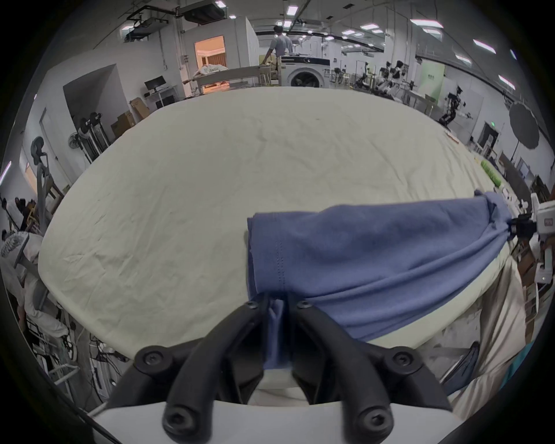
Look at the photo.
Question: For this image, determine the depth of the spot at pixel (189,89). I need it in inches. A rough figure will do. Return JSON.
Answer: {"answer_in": 165}

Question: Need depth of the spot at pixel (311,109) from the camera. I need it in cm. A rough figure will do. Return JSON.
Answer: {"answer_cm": 39}

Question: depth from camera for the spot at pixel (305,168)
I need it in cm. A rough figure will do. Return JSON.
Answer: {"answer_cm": 22}

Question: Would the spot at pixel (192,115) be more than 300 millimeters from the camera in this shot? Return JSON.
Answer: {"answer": true}

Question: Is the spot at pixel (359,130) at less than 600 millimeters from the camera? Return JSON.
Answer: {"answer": true}

